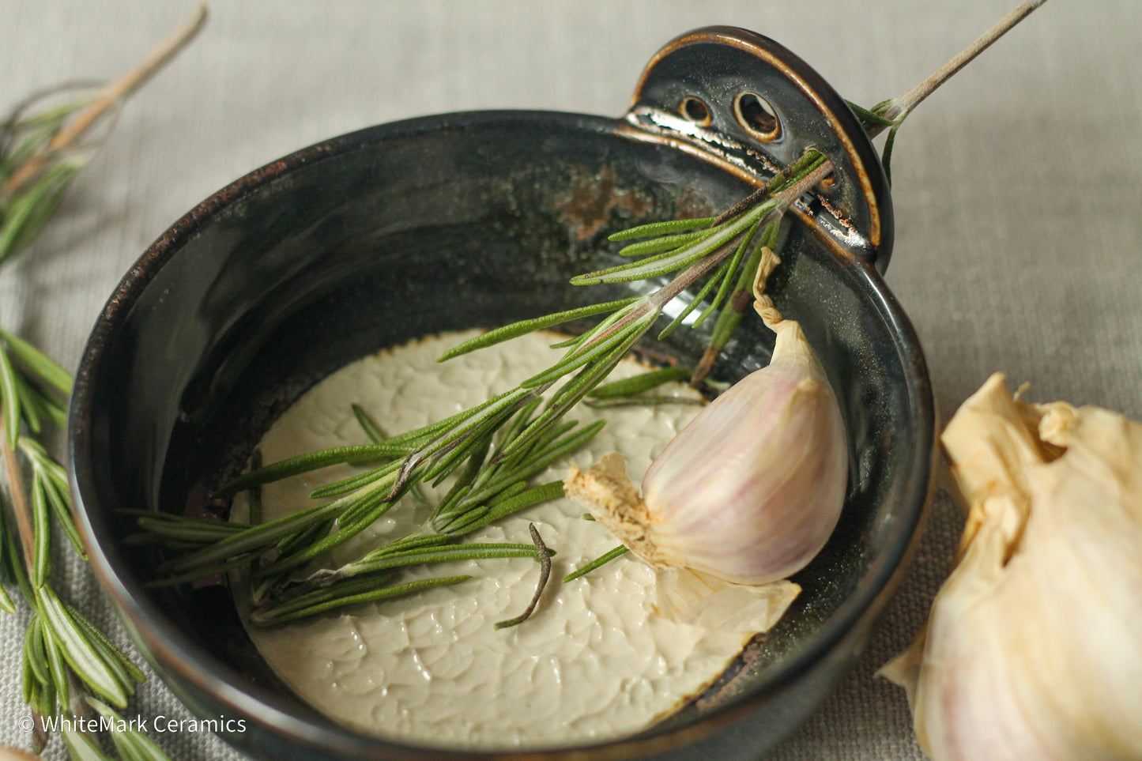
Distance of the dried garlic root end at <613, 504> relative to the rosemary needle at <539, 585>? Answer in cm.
Around 2.0 centimeters, point to point.

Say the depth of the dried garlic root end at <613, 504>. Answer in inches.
7.1 inches, roughly.

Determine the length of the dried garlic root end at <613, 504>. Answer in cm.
I'd say 1.6 centimeters.

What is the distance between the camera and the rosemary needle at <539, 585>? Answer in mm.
The depth is 195 millimeters.

